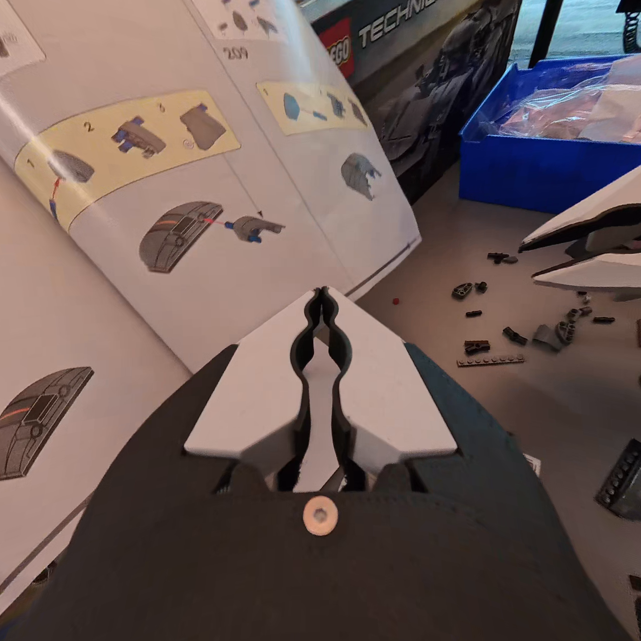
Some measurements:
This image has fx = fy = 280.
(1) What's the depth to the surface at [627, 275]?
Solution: About 13 cm.
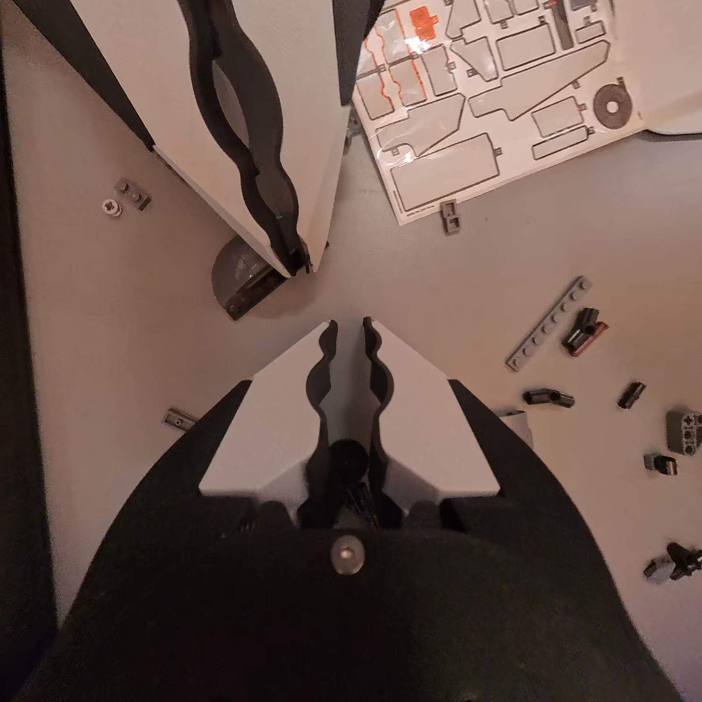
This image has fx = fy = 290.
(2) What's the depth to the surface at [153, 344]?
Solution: About 15 cm.
